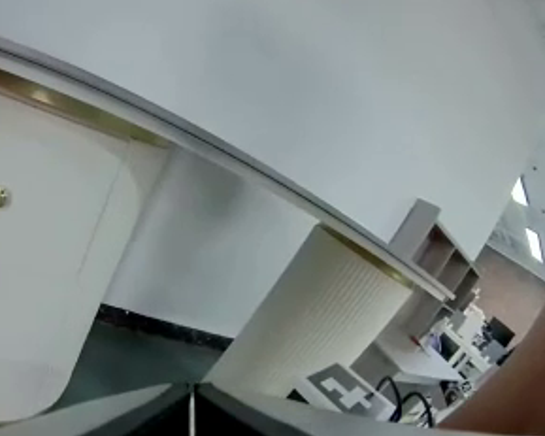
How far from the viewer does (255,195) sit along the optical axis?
0.983 metres

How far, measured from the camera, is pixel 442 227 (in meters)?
1.358

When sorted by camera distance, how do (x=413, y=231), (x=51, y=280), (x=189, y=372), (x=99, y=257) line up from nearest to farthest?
(x=51, y=280)
(x=99, y=257)
(x=189, y=372)
(x=413, y=231)

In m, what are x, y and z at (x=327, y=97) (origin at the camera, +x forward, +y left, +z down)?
(0.964, -0.194, -0.403)

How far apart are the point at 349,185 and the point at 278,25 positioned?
0.615 metres

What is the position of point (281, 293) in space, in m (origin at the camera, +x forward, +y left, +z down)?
(0.705, -0.027, 0.186)

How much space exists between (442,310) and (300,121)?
145.9cm

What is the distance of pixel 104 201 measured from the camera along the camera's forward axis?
0.339 metres

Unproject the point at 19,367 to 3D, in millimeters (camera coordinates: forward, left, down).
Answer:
(338, 442, 272)

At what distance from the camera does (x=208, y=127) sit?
2.692ft

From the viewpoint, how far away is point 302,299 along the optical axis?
0.656 metres

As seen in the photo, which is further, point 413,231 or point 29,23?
point 413,231

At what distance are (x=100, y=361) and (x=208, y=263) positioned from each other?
1.655 feet

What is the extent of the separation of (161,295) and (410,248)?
1.065 meters

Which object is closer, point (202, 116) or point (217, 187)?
point (202, 116)

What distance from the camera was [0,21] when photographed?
17.78 inches

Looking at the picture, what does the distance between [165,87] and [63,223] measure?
565mm

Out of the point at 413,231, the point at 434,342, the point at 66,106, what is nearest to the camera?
the point at 66,106

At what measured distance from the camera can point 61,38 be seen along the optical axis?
1.806 feet

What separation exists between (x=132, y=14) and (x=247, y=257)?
870mm

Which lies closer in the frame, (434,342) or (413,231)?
(413,231)

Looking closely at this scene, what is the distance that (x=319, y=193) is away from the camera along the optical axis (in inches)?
42.62

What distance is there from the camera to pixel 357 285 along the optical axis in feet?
2.035
